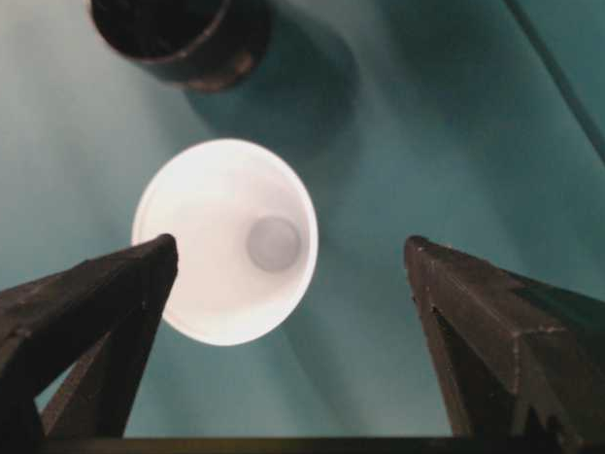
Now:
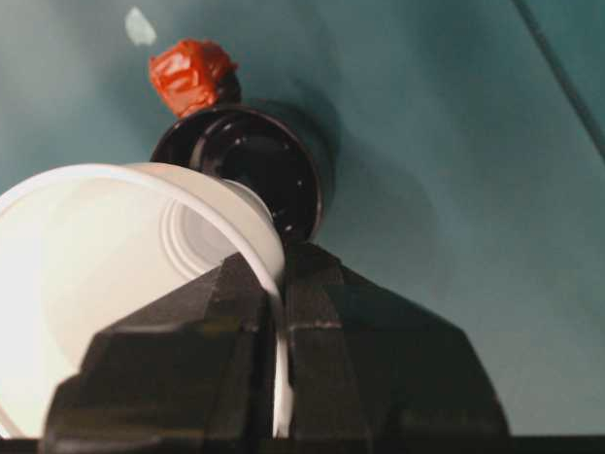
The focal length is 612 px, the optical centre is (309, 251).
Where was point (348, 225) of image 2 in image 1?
[274, 75]
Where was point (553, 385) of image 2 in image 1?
[479, 244]
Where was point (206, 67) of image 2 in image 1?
out of view
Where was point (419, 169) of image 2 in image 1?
[342, 20]
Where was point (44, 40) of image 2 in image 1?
out of view
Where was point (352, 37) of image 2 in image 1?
out of view
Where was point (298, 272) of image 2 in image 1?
on the gripper
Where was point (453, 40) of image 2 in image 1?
out of view
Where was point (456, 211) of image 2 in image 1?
[377, 58]
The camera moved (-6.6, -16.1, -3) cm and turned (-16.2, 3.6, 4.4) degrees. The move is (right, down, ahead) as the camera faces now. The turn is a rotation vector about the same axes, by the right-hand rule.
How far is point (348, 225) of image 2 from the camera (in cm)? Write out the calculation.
Same point in image 1: (274, 75)
Lens distortion: small
With the camera's turn undone = (274, 75) rotated by (16.2, -3.6, -4.4) degrees = (205, -131)
Parallax in y = -131 - 225 = -356 px
Pixels from centre = -131 - 251 = -382 px
Depth = (focal length · move down - pixels from centre · move ahead) / parallax = (612 · (-16.1) - (-382) · (-3)) / (-356) = (-9853.2 - 1146) / (-356) = -10999.2 / (-356) = 30.9 cm
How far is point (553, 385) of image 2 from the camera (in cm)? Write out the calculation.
Same point in image 1: (479, 244)
Lens distortion: small
With the camera's turn undone = (479, 244) rotated by (16.2, -3.6, -4.4) degrees = (437, 55)
Parallax in y = 55 - 385 = -330 px
Pixels from centre = 55 - 251 = -196 px
Depth = (focal length · move down - pixels from centre · move ahead) / parallax = (612 · (-16.1) - (-196) · (-3)) / (-330) = (-9853.2 - 588) / (-330) = -10441.2 / (-330) = 31.6 cm
